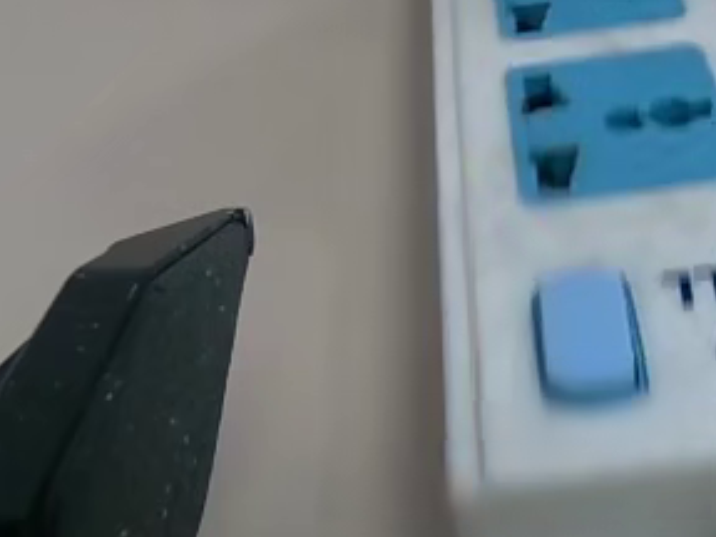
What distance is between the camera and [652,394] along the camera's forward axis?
113 millimetres

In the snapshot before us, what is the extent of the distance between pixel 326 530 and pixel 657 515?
2.26 inches

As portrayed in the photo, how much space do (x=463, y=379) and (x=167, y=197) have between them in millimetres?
111

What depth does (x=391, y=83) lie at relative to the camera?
0.746 ft

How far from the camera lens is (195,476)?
0.090 m

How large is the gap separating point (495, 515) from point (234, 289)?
4.0 cm

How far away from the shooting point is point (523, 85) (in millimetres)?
157

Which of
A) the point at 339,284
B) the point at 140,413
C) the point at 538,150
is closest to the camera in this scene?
the point at 140,413

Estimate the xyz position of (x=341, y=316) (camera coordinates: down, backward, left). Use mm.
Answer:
(9, -184, 3)

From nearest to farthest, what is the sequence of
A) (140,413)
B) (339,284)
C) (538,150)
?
1. (140,413)
2. (538,150)
3. (339,284)

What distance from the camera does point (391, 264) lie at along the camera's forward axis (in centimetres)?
19.0

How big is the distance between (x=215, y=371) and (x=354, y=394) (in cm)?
7.6

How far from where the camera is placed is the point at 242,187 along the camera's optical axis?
21.3 cm

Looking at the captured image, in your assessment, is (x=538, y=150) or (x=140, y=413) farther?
(x=538, y=150)

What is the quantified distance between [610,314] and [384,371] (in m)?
0.062

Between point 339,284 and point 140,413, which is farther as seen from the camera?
point 339,284

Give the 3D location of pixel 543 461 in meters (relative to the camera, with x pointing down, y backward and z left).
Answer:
(0.022, -0.111, -0.021)

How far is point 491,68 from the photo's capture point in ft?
0.531

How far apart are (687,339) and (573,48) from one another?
6.4 centimetres

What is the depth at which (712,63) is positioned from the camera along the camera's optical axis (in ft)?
0.493

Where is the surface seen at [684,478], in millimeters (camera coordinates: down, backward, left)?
(23, -108, -36)

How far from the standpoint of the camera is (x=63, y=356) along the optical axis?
2.85 inches
